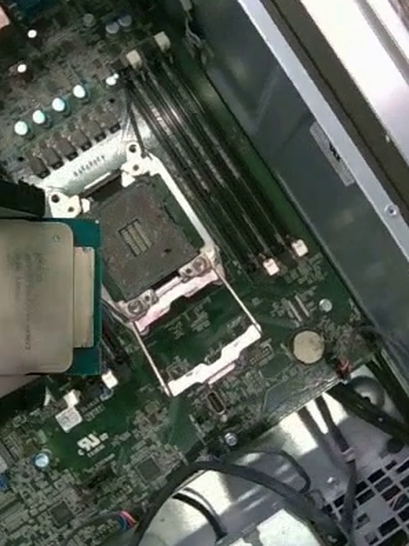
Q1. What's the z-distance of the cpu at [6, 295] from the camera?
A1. 0.155 metres

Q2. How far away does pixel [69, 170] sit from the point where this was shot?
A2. 0.335 metres

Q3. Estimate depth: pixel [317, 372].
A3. 0.338 metres

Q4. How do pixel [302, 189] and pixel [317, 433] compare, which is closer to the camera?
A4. pixel [302, 189]

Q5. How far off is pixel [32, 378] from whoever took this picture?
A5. 0.151 metres

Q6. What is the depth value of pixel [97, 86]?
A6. 0.336 metres

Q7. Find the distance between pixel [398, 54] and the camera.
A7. 0.363 metres

